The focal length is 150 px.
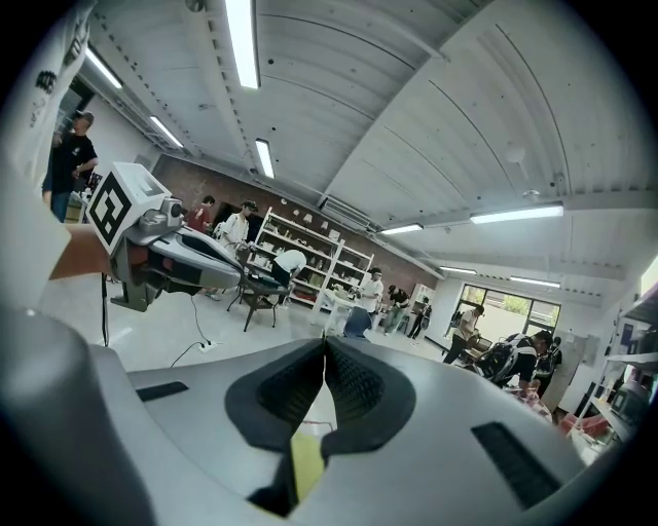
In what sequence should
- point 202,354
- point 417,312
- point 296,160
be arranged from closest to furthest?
point 202,354
point 296,160
point 417,312

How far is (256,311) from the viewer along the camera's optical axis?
248.2 cm

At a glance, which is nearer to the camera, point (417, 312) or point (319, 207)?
point (319, 207)

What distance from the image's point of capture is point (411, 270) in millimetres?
4873

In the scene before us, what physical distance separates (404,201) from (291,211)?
2706 mm

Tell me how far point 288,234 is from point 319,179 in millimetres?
1543

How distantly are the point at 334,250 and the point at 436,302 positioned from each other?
13.021 ft

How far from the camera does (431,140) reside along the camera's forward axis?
47.78 inches

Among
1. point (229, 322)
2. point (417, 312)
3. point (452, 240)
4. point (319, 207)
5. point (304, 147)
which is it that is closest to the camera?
point (229, 322)

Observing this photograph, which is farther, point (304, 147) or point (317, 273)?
point (317, 273)

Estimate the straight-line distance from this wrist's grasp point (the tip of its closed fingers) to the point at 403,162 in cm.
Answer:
230.0

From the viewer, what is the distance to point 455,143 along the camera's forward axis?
1.077m

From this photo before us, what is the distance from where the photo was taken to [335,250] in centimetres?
398.5

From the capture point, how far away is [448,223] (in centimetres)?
219.2

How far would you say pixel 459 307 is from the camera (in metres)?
4.059

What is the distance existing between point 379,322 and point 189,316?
4.640 metres

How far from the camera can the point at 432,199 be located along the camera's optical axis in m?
2.141

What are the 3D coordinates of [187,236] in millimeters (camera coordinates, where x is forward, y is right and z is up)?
(150, -175, 27)

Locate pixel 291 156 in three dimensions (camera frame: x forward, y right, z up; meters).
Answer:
(2.495, -0.707, 1.872)

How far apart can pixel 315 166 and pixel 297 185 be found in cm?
103.8

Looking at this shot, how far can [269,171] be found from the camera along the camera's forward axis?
2533 millimetres

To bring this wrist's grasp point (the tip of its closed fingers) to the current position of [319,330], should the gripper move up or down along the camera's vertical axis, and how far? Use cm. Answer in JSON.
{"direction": "down", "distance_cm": 131.3}

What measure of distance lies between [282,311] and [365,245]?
112.90 inches

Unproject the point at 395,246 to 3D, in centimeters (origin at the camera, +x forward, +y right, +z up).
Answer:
(464.7, 204.3, 40.4)

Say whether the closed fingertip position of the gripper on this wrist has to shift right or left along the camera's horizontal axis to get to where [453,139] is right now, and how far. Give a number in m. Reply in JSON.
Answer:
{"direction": "right", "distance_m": 1.227}

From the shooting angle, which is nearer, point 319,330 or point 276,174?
point 319,330

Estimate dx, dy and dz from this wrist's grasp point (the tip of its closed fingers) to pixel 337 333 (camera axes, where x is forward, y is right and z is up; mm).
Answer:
(2845, 160, -1453)
